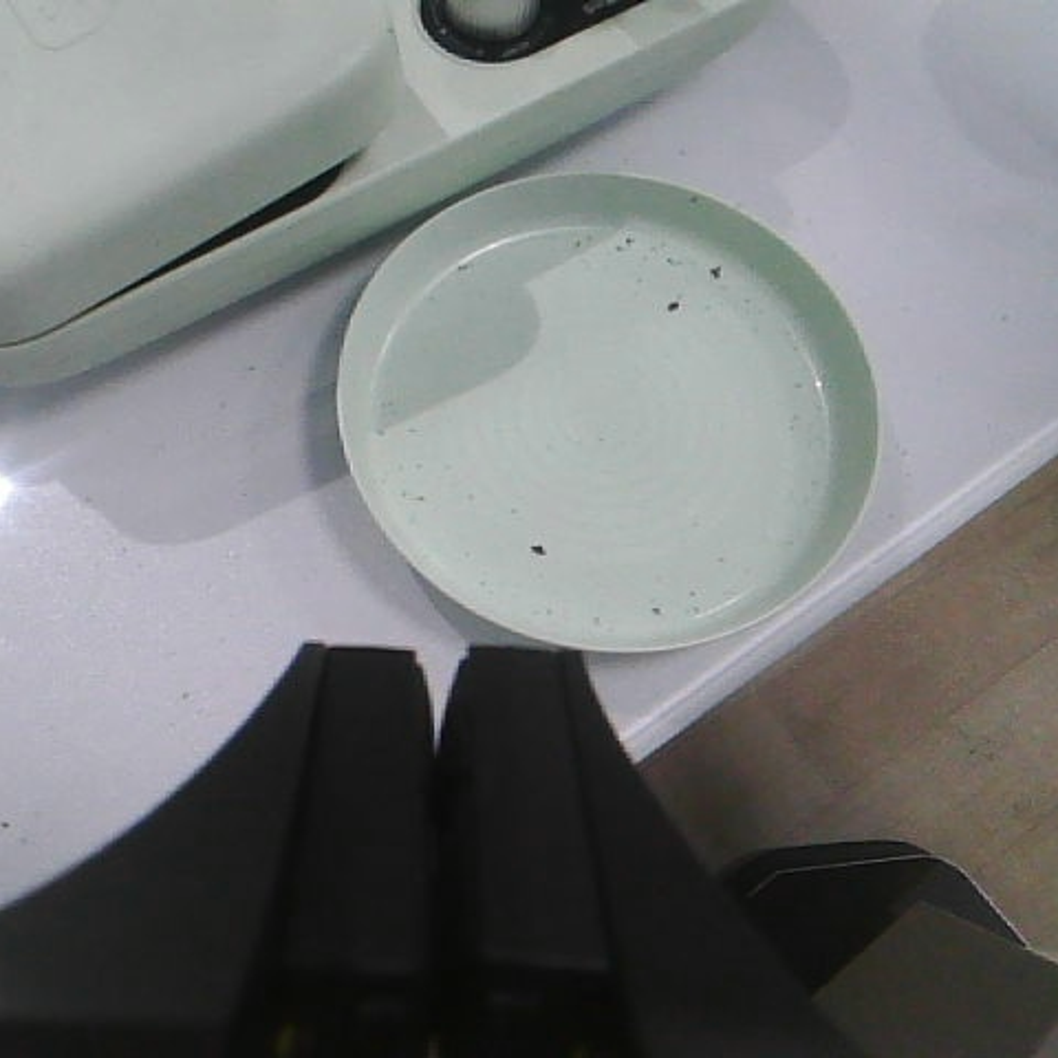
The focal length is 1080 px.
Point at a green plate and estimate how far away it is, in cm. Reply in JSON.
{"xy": [609, 395], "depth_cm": 38.6}
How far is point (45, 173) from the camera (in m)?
0.301
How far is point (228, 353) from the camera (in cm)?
39.4
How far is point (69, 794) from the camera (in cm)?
33.1
